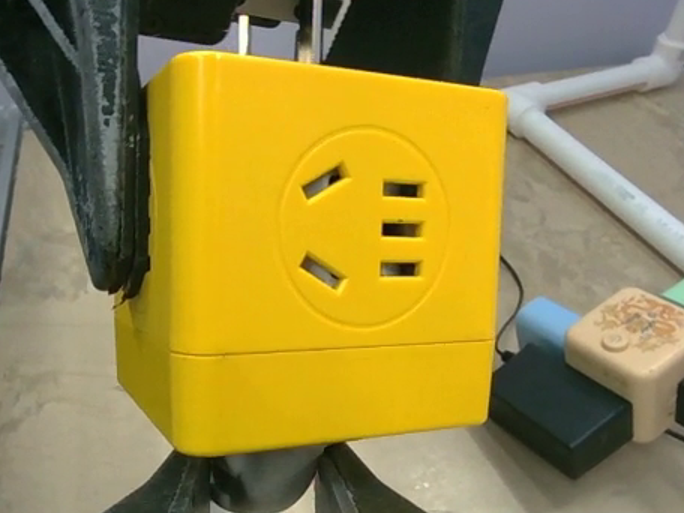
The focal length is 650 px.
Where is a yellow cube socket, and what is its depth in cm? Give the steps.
Location: (306, 321)
Edges: (292, 446), (331, 66)
Size in pixels = sqrt((331 - 292)^2 + (446 - 66)^2) = 382 px
Physical size: about 5.6 cm
Depth = focal length * physical size / size in pixels = 650 * 5.6 / 382 = 9.5 cm
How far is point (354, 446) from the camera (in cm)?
39.6
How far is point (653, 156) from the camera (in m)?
0.59
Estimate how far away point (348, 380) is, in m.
0.10
